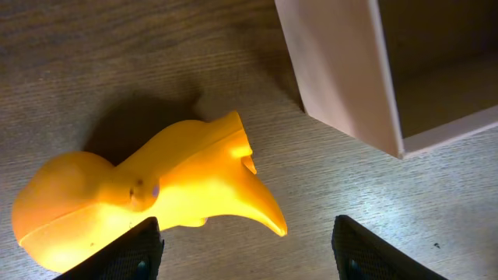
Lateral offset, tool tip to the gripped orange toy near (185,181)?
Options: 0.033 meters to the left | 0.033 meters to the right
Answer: 0.033 meters to the left
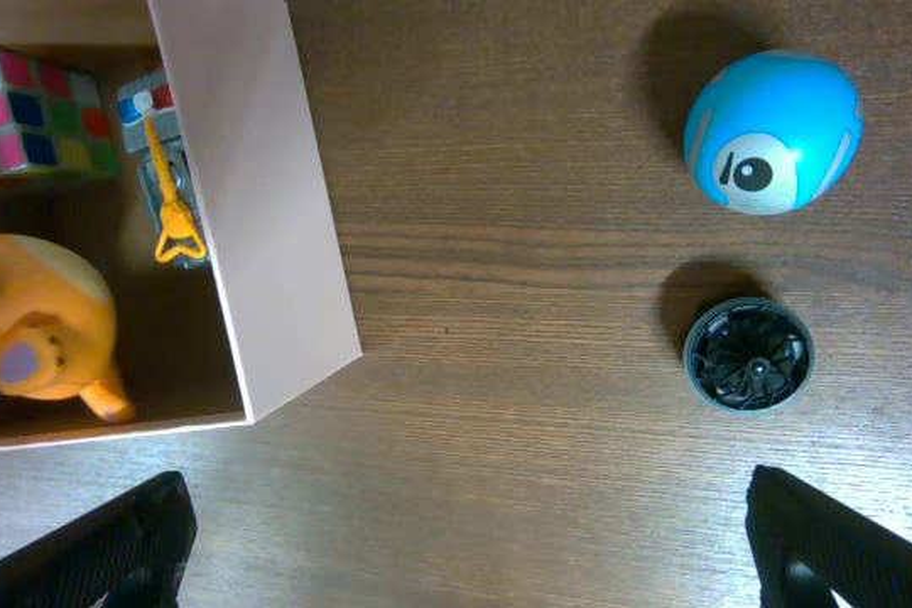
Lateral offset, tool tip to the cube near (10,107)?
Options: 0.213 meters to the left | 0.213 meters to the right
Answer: 0.213 meters to the left
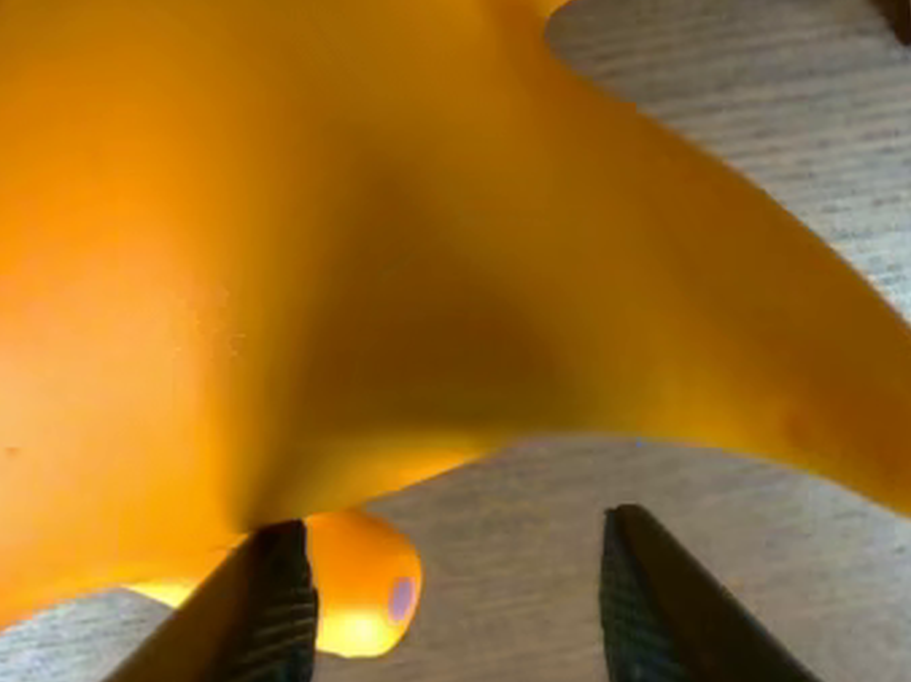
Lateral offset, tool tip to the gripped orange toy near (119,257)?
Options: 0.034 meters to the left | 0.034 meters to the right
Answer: 0.034 meters to the left
